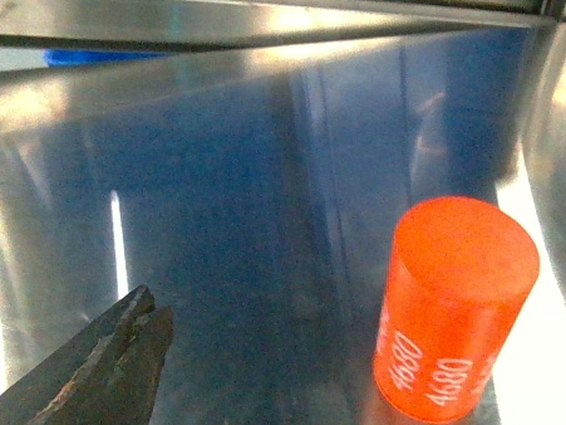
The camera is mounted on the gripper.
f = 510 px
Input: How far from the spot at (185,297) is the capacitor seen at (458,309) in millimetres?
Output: approximately 151 mm
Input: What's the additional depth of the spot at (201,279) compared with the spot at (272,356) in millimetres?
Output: approximately 36 mm
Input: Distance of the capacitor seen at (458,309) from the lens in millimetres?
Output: approximately 152 mm
